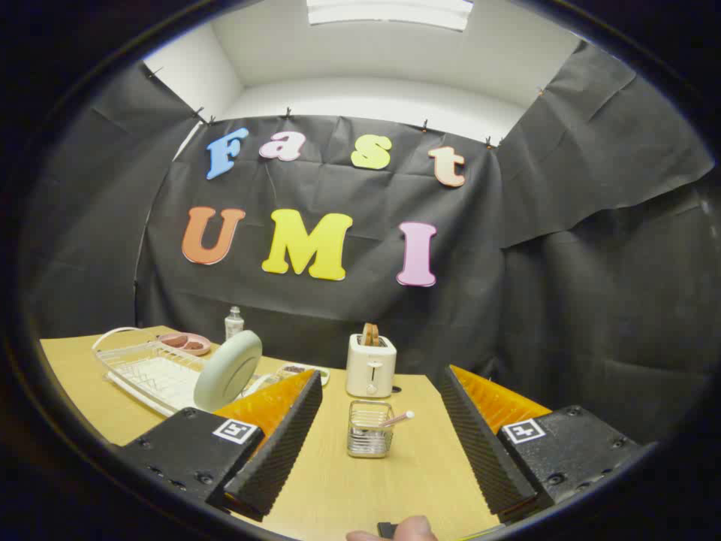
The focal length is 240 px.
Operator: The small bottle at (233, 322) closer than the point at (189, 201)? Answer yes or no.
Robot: yes
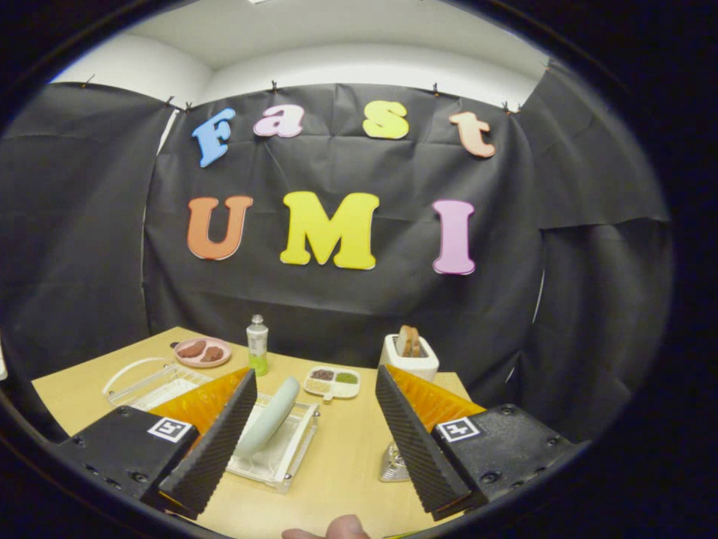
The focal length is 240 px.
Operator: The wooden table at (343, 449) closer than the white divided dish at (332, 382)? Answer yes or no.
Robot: yes
